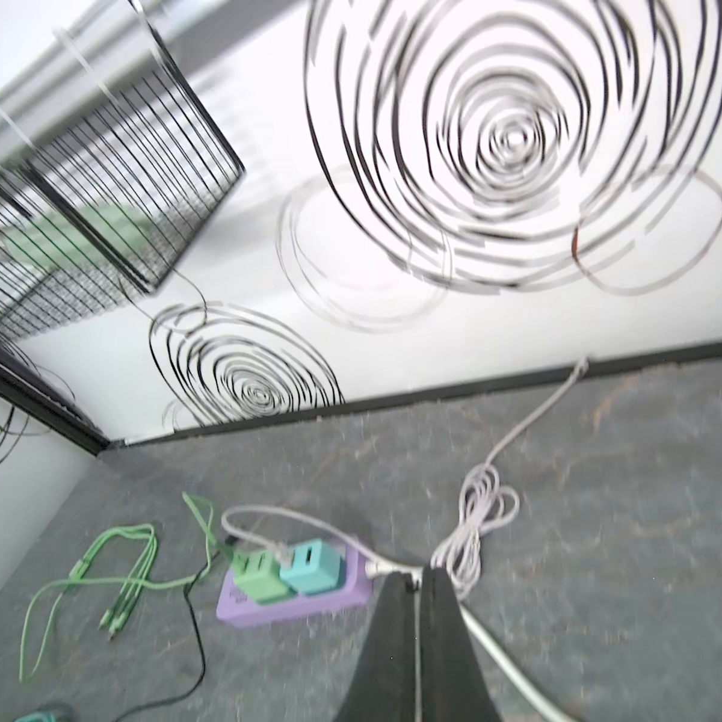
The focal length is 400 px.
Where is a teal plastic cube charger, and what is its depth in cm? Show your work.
Location: (312, 575)
Endpoints: (302, 593), (327, 545)
Span in the image = √((327 − 302)² + (593 − 545)²) = 54 px
Real span ≈ 4.6 cm
Distance = focal length × real span / span in the image = 400 × 4.6 / 54 = 34.1 cm
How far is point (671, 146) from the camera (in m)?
0.32
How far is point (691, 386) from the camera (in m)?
0.39
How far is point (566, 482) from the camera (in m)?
0.38
